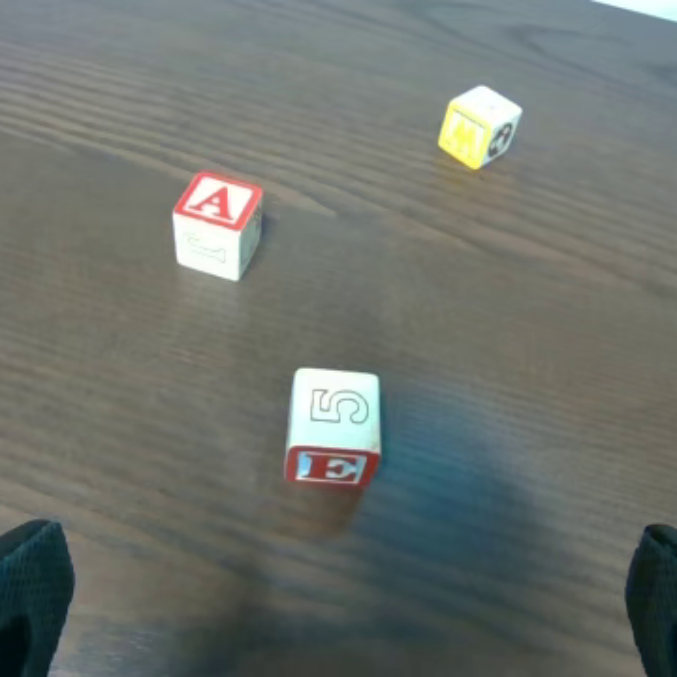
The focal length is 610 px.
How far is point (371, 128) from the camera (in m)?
0.356
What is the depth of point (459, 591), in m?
0.206
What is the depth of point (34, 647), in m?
0.086
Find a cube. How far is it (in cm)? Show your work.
Pixel: (217, 213)
Endpoints: (203, 272), (229, 179)
Span in the image = √((229 − 203)² + (272 − 179)²) = 97 px
Real span ≈ 4.1 cm
Distance from the camera = focal length × real span / span in the image = 610 × 4.1 / 97 = 25.8 cm
